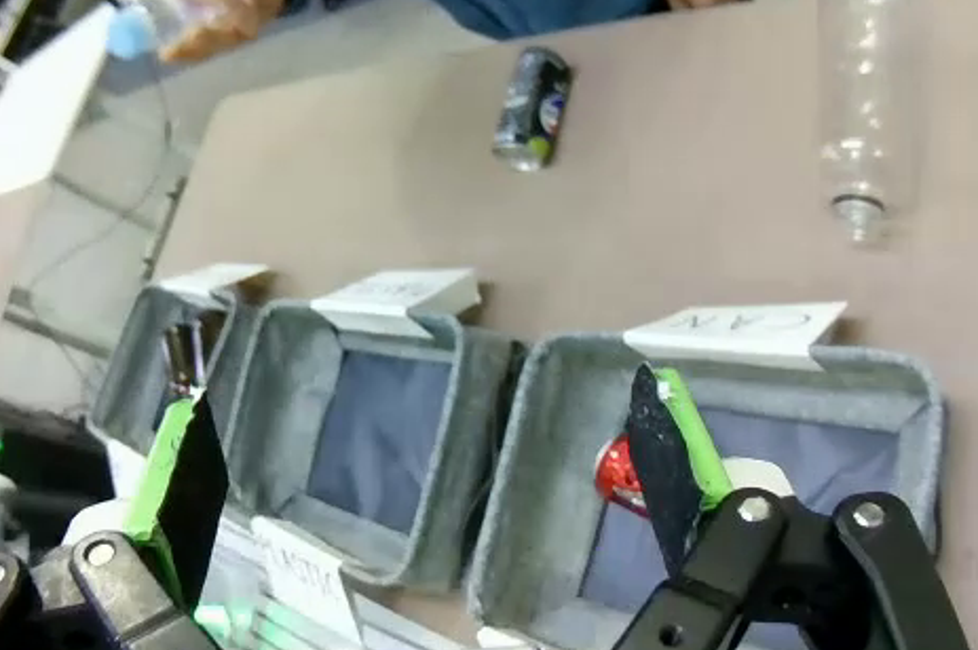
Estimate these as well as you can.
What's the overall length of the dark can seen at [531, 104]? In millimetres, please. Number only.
123

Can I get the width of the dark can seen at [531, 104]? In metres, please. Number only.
0.060

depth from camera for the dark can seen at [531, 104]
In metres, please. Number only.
0.720

